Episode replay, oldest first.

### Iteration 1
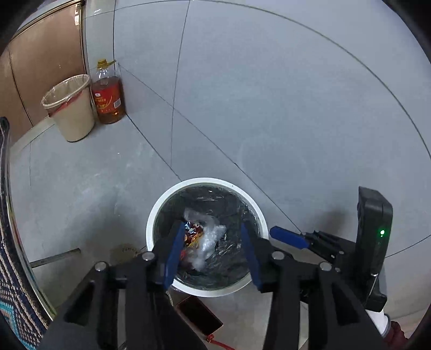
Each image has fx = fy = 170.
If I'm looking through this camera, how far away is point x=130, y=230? 522 mm.

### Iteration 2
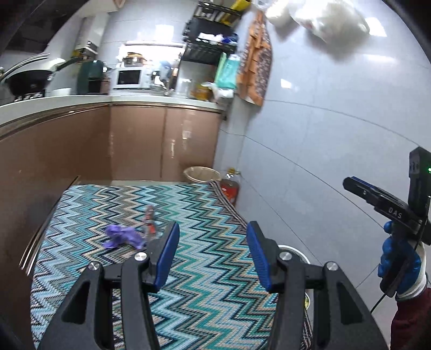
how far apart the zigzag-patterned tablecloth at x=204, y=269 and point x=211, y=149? 1196 mm.
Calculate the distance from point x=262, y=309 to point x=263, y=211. 803 mm.
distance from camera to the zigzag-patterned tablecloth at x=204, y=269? 321 mm.
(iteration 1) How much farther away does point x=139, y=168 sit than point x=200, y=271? 254 mm.
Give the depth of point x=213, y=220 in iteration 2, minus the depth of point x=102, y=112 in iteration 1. -181 mm.
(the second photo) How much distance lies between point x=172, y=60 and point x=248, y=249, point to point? 1958 mm.
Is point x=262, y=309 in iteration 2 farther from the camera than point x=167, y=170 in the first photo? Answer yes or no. No.
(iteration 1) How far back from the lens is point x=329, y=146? 187 mm.
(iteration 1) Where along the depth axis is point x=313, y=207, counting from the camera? 261 mm.
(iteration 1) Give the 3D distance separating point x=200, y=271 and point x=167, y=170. 434 mm.
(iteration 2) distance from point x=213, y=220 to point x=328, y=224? 487 mm.
